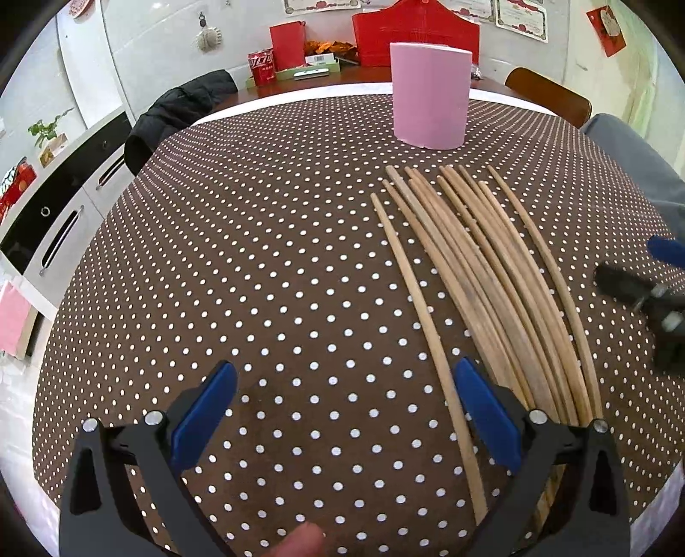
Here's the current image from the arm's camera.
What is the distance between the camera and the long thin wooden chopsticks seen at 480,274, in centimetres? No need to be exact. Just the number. 14
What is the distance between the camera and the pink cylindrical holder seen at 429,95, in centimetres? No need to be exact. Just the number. 18
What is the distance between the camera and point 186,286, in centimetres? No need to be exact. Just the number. 16
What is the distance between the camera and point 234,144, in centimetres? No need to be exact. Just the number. 28
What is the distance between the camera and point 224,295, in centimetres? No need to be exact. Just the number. 15
